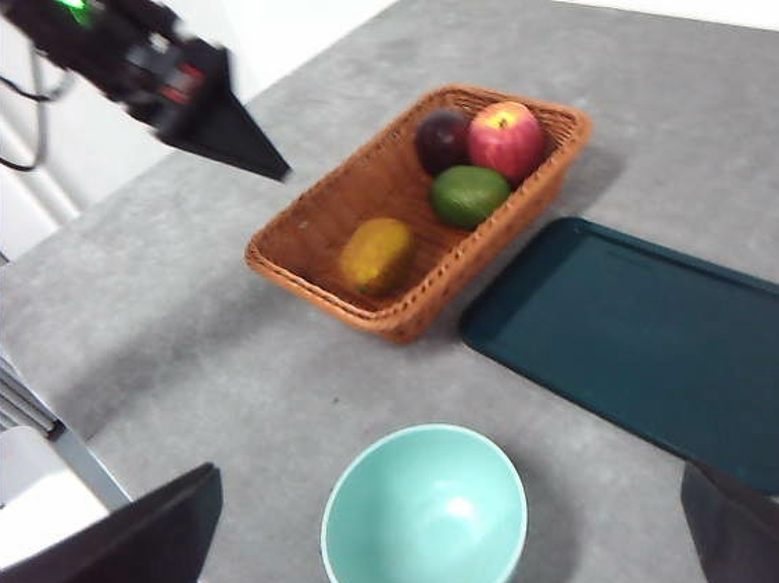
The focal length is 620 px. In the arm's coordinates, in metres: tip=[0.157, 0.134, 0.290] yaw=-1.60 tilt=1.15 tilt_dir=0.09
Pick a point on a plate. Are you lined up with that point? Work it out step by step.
Plate: pixel (669, 346)
Spot straight below the gripper: below the picture
Offset right in the picture ≈ 0.097 m
Offset up in the picture ≈ 0.244 m
Picture right, in the arm's axes = (cos(yaw), sin(yaw)) = (cos(-1.60), sin(-1.60)) = (-0.029, -1.000)
Picture up, in the arm's axes = (-sin(yaw), cos(yaw)) = (1.000, -0.029)
Move = offset right * picture right + offset up * picture up = 0.097 * (-0.029, -1.000) + 0.244 * (1.000, -0.029) = (0.241, -0.104) m
Target = tip + move = (0.157, 0.134) + (0.241, -0.104) = (0.398, 0.030) m
Length of the move = sqrt(0.241^2 + (-0.104)^2) = 0.262 m
Lined up (within 0.02 m)? 0.262 >= 0.02, so no
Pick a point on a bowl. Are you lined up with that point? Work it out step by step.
Bowl: pixel (424, 525)
Spot straight below the gripper: below the picture
Offset right in the picture ≈ -0.087 m
Offset up in the picture ≈ 0.130 m
Picture right, in the arm's axes = (cos(yaw), sin(yaw)) = (cos(-1.60), sin(-1.60)) = (-0.029, -1.000)
Picture up, in the arm's axes = (-sin(yaw), cos(yaw)) = (1.000, -0.029)
Move = offset right * picture right + offset up * picture up = -0.087 * (-0.029, -1.000) + 0.130 * (1.000, -0.029) = (0.133, 0.083) m
Target = tip + move = (0.157, 0.134) + (0.133, 0.083) = (0.290, 0.217) m
Length of the move = sqrt(0.133^2 + 0.083^2) = 0.157 m
Lined up (within 0.02 m)? 0.157 >= 0.02, so no
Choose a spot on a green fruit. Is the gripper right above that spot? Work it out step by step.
Green fruit: pixel (468, 195)
Spot straight below the gripper: below the picture
Offset right in the picture ≈ -0.035 m
Offset up in the picture ≈ 0.388 m
Picture right, in the arm's axes = (cos(yaw), sin(yaw)) = (cos(-1.60), sin(-1.60)) = (-0.029, -1.000)
Picture up, in the arm's axes = (-sin(yaw), cos(yaw)) = (1.000, -0.029)
Move = offset right * picture right + offset up * picture up = -0.035 * (-0.029, -1.000) + 0.388 * (1.000, -0.029) = (0.389, 0.024) m
Target = tip + move = (0.157, 0.134) + (0.389, 0.024) = (0.546, 0.158) m
Length of the move = sqrt(0.389^2 + 0.024^2) = 0.390 m
Lined up (within 0.02 m)? 0.390 >= 0.02, so no
